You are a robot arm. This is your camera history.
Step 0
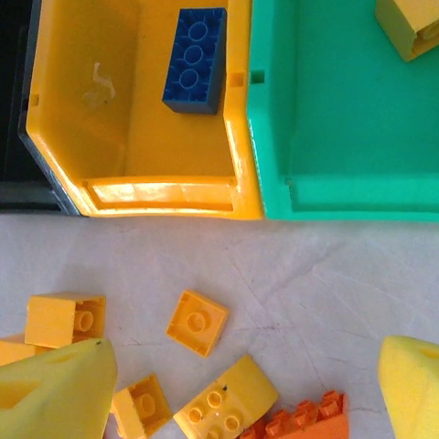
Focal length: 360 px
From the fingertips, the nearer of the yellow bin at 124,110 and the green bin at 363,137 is the green bin.
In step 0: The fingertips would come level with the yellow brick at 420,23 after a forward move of 142 millimetres.
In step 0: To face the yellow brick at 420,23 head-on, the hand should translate 91 millimetres to the right and 83 millimetres up.
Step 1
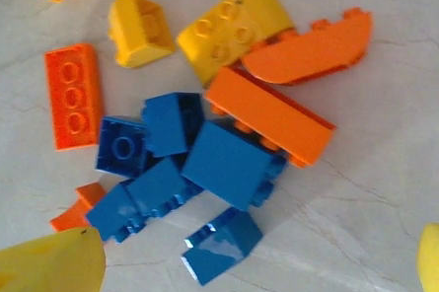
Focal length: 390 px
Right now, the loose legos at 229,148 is 100 millimetres from the gripper tips.
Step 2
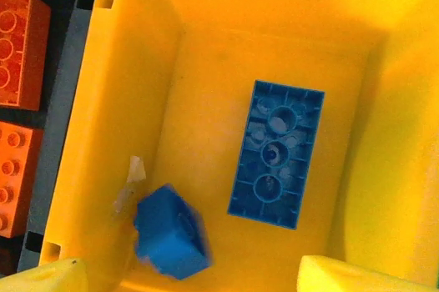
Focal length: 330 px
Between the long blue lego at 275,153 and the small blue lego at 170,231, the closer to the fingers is the small blue lego.
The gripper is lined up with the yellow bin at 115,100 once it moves 28 millimetres to the left and 36 millimetres up.
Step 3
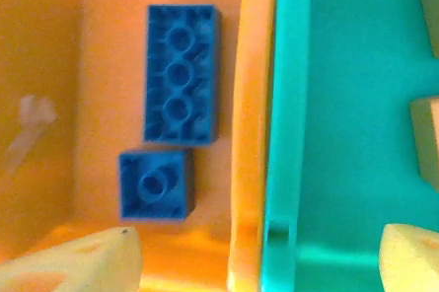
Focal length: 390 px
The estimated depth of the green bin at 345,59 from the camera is 191 millimetres.
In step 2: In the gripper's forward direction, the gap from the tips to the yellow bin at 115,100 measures 48 millimetres.
